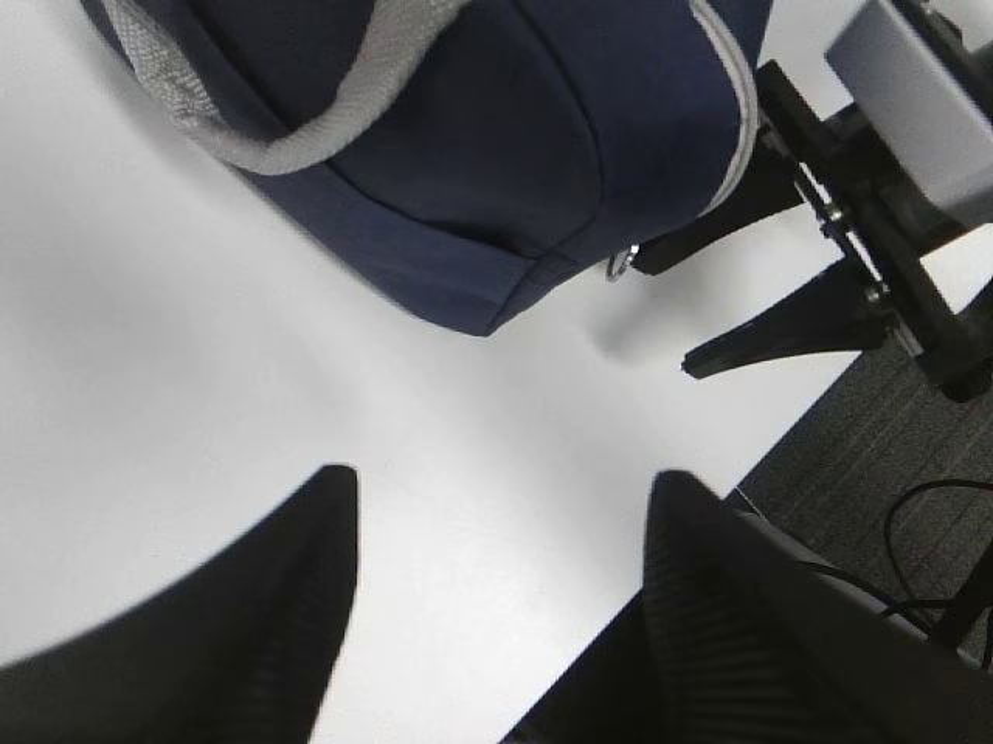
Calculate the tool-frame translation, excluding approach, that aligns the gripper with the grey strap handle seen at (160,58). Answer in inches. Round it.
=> left 4 inches, up 3 inches
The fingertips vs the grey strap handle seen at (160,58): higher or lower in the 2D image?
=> lower
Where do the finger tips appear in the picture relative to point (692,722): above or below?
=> above
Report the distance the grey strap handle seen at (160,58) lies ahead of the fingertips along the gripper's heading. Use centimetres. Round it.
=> about 16 centimetres
